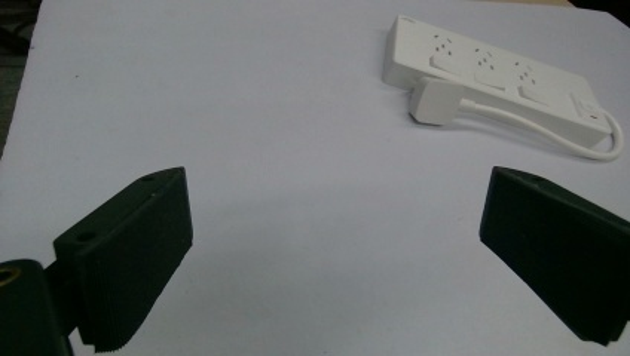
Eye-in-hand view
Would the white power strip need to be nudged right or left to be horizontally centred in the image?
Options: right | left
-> left
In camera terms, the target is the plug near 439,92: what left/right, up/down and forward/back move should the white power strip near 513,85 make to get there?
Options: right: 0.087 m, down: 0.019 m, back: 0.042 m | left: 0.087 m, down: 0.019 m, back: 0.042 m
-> left: 0.087 m, down: 0.019 m, back: 0.042 m
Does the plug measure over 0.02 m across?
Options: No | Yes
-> Yes
